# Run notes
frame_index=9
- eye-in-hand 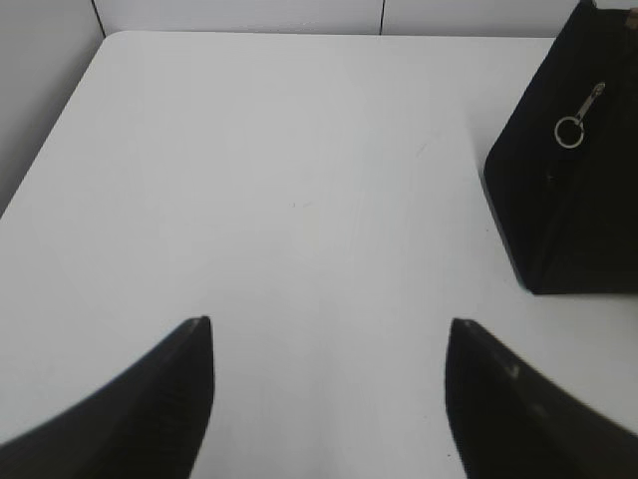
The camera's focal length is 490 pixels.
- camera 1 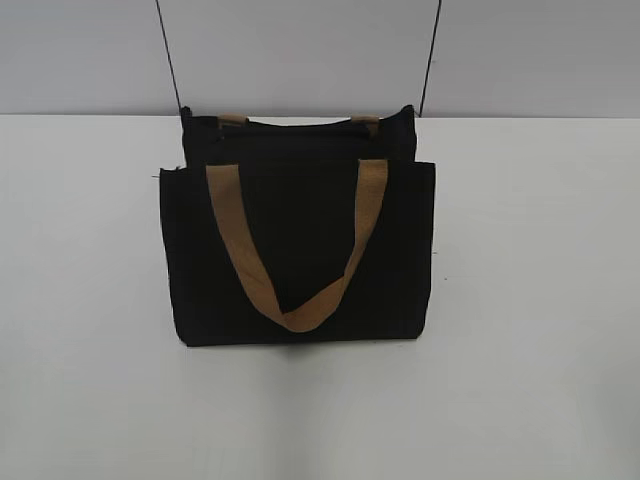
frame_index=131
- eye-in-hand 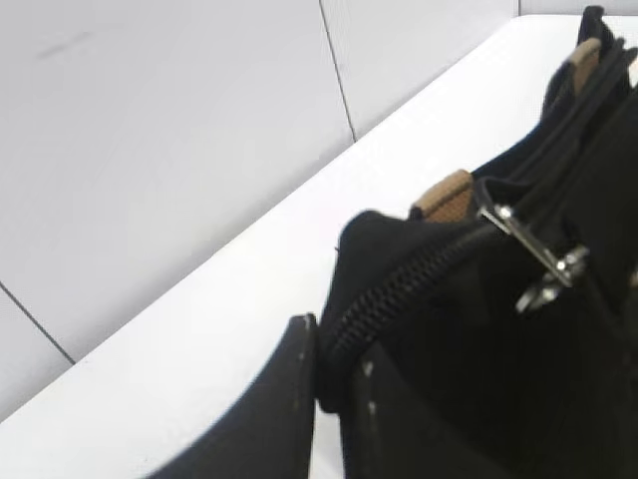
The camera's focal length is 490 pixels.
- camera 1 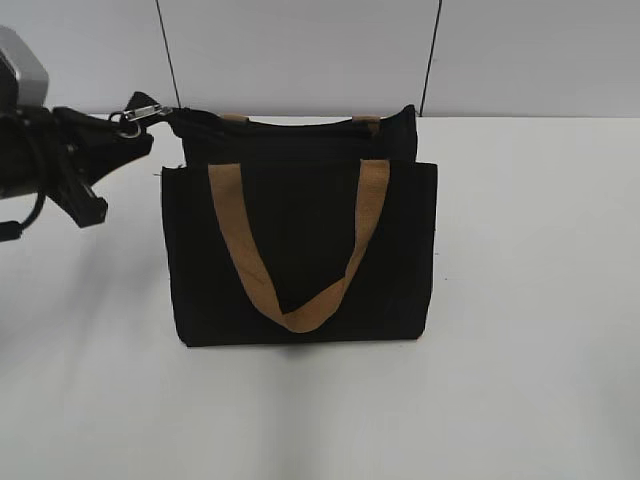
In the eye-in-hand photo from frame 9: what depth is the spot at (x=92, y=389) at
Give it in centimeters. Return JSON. {"value_cm": 32.9}
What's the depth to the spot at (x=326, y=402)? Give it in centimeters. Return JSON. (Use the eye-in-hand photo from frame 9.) {"value_cm": 32.6}
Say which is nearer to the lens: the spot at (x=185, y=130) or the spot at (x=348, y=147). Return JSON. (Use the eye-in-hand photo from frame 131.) {"value": "spot at (x=185, y=130)"}
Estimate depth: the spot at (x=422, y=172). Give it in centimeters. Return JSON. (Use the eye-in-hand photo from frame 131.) {"value_cm": 47.9}
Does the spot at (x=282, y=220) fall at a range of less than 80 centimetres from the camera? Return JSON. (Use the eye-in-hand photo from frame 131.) {"value": true}
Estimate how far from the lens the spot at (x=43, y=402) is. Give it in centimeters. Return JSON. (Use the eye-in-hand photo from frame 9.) {"value_cm": 32.4}
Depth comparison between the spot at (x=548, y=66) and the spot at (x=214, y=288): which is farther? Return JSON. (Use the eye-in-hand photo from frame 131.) {"value": "spot at (x=548, y=66)"}
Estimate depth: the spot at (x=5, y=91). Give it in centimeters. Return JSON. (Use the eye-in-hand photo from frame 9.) {"value_cm": 48.0}
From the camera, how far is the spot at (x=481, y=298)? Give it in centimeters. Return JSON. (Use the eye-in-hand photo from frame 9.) {"value_cm": 38.2}
